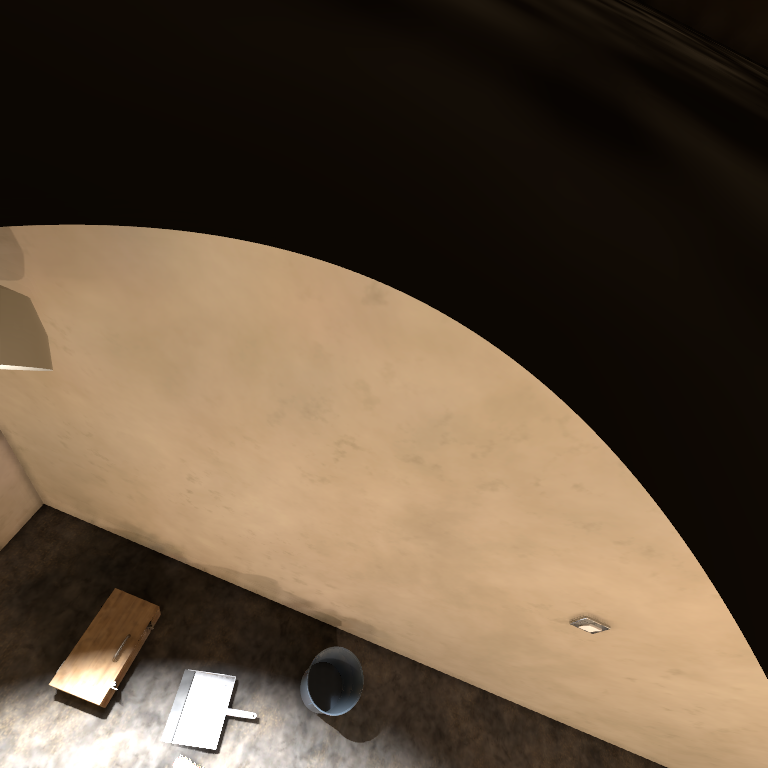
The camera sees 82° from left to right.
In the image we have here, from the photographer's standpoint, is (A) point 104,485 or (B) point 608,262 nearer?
(B) point 608,262

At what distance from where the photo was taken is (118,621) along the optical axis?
5.957 feet

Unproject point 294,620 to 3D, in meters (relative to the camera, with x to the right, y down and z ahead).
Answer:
(-0.435, 1.151, 2.161)

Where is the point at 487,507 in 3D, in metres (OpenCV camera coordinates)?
(0.259, 0.309, 1.111)

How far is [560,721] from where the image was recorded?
225.9 cm

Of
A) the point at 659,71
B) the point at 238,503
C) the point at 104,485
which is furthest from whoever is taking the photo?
the point at 104,485

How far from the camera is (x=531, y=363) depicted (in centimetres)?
1.9

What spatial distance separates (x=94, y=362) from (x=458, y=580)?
1248mm

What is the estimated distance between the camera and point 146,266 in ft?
2.83

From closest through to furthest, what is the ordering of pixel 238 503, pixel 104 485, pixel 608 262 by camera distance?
pixel 608 262, pixel 238 503, pixel 104 485

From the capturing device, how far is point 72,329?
1074 mm

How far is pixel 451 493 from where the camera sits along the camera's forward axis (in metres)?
1.11

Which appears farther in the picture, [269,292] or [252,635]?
[252,635]

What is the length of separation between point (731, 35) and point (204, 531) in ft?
6.44

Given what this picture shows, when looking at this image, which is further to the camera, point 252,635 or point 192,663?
point 252,635

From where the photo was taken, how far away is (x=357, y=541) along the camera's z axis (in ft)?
4.77

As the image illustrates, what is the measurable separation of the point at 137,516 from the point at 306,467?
1.11 m

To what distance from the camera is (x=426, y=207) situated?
0.03 meters

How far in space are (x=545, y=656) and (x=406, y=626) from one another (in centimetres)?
56.0

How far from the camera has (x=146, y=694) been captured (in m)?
1.82

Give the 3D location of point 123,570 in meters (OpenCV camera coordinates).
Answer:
(-1.208, 0.865, 2.060)

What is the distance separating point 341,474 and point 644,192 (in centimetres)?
119.0

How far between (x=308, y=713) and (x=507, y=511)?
1.56 metres
